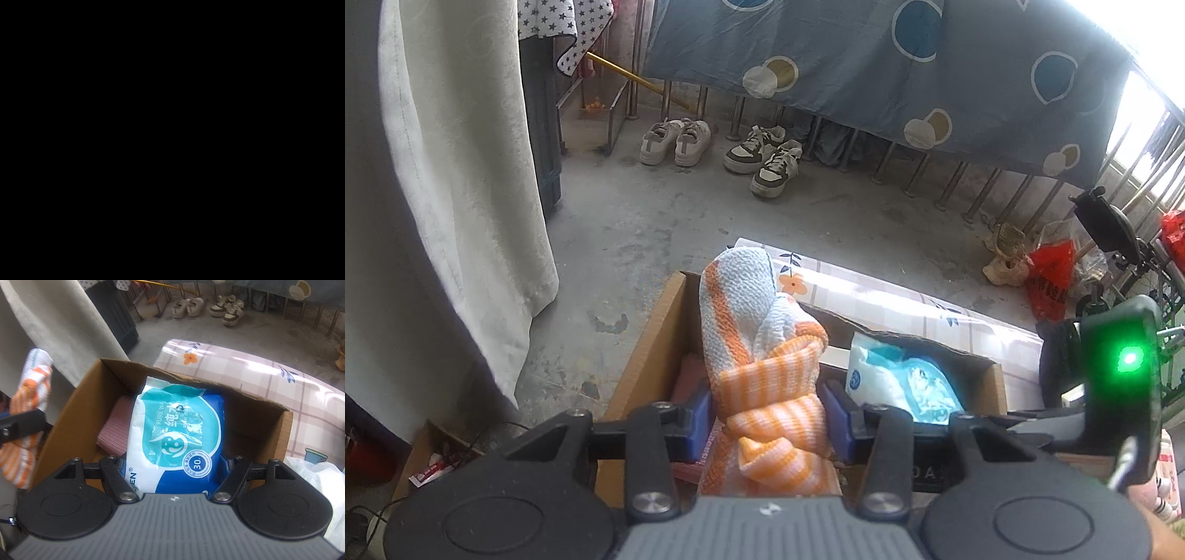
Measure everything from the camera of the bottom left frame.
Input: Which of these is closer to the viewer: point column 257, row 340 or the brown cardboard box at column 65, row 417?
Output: The brown cardboard box at column 65, row 417.
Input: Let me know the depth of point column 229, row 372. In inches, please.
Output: About 12.5 inches.
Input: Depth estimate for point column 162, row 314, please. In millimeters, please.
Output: About 1184 millimeters.
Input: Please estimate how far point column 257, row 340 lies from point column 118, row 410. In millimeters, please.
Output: About 963 millimeters.
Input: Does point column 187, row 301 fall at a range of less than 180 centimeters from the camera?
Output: Yes.
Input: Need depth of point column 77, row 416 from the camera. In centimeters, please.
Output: About 24.0 centimeters.
